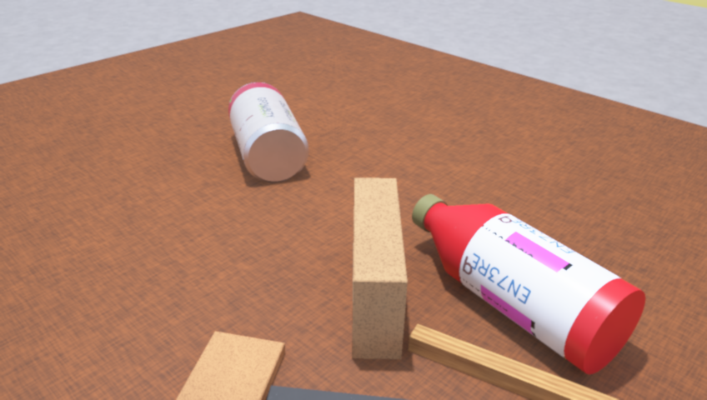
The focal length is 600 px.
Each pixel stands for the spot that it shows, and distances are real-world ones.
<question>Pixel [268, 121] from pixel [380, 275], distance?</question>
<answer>0.260 metres.</answer>
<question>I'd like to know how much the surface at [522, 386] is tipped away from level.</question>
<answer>90 degrees.</answer>
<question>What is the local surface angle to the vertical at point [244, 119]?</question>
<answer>43 degrees.</answer>
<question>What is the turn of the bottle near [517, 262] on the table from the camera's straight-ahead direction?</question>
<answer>38 degrees.</answer>
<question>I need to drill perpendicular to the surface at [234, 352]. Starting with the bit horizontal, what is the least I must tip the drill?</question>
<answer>90 degrees.</answer>
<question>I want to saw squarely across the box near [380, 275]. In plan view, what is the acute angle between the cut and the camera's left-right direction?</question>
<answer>0 degrees.</answer>
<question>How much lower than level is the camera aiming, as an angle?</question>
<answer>32 degrees.</answer>
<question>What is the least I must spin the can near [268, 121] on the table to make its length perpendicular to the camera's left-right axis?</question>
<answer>18 degrees.</answer>
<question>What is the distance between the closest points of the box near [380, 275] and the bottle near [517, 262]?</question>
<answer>0.015 metres.</answer>
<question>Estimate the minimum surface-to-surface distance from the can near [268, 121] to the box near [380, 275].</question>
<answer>0.123 metres.</answer>
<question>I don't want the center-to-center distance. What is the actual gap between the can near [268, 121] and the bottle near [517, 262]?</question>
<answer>0.149 metres.</answer>
